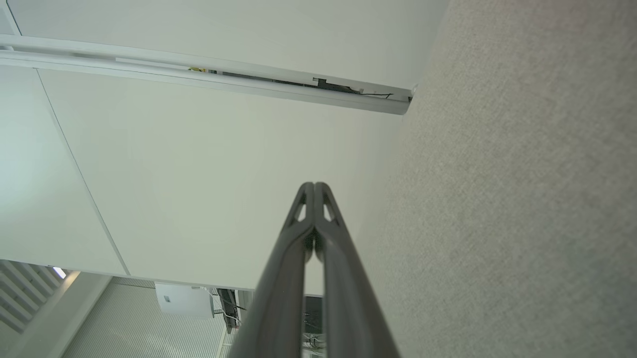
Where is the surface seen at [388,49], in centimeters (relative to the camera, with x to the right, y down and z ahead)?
(17.5, -30.4, 58.4)

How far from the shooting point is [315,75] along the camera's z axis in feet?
2.055

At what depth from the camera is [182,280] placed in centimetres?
113.9

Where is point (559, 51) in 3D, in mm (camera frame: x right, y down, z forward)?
(141, -72, 134)

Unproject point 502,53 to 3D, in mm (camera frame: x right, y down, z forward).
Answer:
(140, -92, 178)

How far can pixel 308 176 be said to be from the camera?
799 mm

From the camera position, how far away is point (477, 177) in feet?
0.624

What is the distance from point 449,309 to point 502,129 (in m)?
0.151

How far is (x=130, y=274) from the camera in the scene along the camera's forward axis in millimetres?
1129

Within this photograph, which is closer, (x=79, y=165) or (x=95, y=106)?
(x=95, y=106)

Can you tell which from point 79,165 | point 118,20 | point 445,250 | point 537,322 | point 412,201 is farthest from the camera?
point 79,165

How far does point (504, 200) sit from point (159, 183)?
0.950 metres

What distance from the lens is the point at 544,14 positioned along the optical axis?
0.146m

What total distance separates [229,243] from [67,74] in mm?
741

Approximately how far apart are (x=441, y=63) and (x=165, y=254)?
1.215m

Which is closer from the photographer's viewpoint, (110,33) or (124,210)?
(110,33)

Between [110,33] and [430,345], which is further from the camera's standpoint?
[110,33]

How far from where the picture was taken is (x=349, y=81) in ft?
2.077

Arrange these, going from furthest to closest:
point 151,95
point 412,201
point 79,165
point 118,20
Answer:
point 79,165, point 151,95, point 118,20, point 412,201

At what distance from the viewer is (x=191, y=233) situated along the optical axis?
3.191 ft

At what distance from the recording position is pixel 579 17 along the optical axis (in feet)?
0.404

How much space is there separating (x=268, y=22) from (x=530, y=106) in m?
0.573

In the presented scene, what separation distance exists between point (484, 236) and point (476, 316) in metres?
0.059
